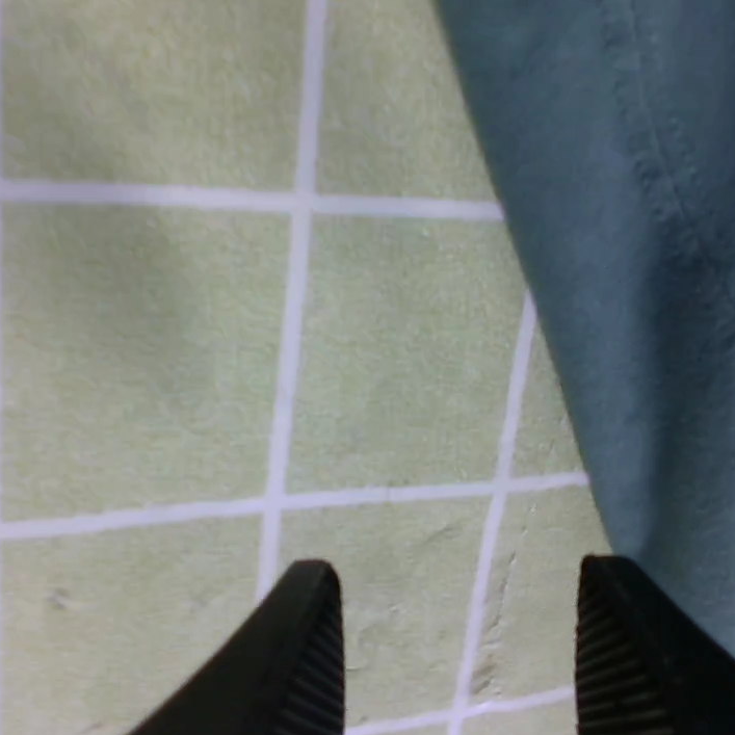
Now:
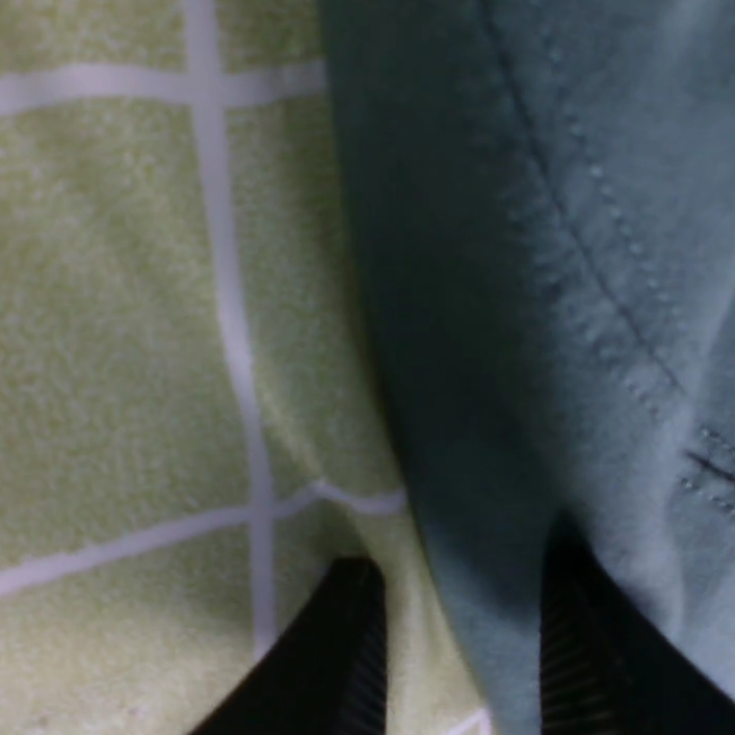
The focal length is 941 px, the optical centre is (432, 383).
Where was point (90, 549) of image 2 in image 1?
[420, 490]
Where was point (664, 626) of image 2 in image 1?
out of view
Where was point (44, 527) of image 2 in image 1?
[399, 468]
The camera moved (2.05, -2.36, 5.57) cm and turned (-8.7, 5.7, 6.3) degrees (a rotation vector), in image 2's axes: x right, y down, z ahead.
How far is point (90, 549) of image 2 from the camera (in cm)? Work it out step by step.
Match in image 1: (420, 490)
Lens distortion: small
With the camera's turn undone = (420, 490) rotated by (8.7, -5.7, -6.3) degrees = (330, 353)
Shift in x = 330 - 90 = 240 px
Pixels from centre = 330 - 432 = -102 px
Depth = (focal length · move right - pixels from centre · move ahead) / shift = (941 · 2.05 - (-102) · 5.57) / 240 = (1929.05 - (-568.14)) / 240 = 2497.19 / 240 = 10.4 cm
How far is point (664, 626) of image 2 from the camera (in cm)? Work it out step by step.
Match in image 1: out of view, so can't triangulate
Depth by eye ≈ 15.1 cm
